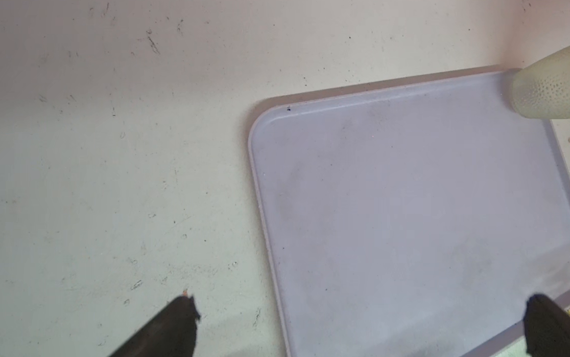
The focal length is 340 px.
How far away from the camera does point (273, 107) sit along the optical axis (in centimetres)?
32.3

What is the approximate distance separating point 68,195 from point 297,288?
0.19m

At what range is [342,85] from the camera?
1.137 feet

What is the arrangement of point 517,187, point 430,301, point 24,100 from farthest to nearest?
1. point 517,187
2. point 430,301
3. point 24,100

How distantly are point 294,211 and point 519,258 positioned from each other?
263 mm

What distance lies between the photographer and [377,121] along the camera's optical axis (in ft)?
1.13

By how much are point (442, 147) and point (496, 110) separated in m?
0.10

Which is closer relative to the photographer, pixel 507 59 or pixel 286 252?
pixel 286 252

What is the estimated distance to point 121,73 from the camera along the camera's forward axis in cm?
31.4

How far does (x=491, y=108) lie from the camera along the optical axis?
37.4 cm

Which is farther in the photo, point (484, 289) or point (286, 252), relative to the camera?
point (484, 289)

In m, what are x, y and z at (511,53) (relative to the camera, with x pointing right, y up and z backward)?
(0.304, 0.154, -0.393)

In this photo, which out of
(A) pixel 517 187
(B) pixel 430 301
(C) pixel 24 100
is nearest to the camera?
(C) pixel 24 100

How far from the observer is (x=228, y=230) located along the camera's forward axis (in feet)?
1.03

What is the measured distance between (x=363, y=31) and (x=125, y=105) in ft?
0.78

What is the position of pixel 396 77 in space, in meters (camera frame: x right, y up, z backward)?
(0.126, 0.106, -0.359)

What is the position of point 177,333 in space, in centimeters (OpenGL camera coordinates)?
(-2.5, -3.6, -10.2)

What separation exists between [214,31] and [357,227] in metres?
0.22

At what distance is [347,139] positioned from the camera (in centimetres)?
33.8

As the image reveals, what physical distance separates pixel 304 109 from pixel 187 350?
0.822 ft

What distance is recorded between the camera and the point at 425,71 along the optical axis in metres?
0.37

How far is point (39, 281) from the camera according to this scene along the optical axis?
0.961 feet

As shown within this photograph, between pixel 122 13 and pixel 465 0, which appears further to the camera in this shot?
pixel 465 0
